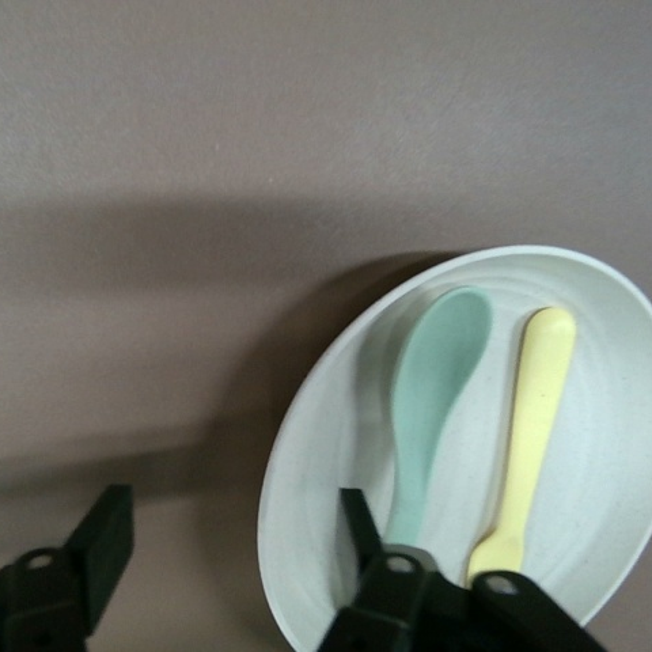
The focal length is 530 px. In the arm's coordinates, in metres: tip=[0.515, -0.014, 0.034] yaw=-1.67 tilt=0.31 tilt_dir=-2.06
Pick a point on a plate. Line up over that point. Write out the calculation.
Plate: at (304, 542)
Spot straight below the gripper: (212, 476)
Error right in the image: about 0.035 m
Error up in the image: about -0.033 m
Image right, in the arm's axes = (cos(yaw), sin(yaw)) = (cos(-1.67), sin(-1.67)) = (-0.099, -0.995)
Image up, in the arm's axes = (-sin(yaw), cos(yaw)) = (0.995, -0.099)
Move = error right * image right + error up * image up = 0.035 * (-0.099, -0.995) + (-0.033) * (0.995, -0.099) = (-0.036, -0.032) m
Goal = tip + move = (0.515, -0.014) + (-0.036, -0.032) = (0.479, -0.046) m
Distance to move = sqrt((-0.036)^2 + (-0.032)^2) = 0.048 m
Lined up before the move (within 0.02 m)? 0.048 >= 0.02, so no
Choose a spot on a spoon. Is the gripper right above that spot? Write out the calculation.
Spoon: at (433, 393)
Spot straight below the gripper: (212, 476)
Error right in the image: about 0.087 m
Error up in the image: about 0.028 m
Image right, in the arm's axes = (cos(yaw), sin(yaw)) = (cos(-1.67), sin(-1.67)) = (-0.099, -0.995)
Image up, in the arm's axes = (-sin(yaw), cos(yaw)) = (0.995, -0.099)
Move = error right * image right + error up * image up = 0.087 * (-0.099, -0.995) + 0.028 * (0.995, -0.099) = (0.019, -0.089) m
Goal = tip + move = (0.515, -0.014) + (0.019, -0.089) = (0.534, -0.103) m
Distance to move = sqrt(0.019^2 + (-0.089)^2) = 0.091 m
Lined up (within 0.02 m)? 0.091 >= 0.02, so no
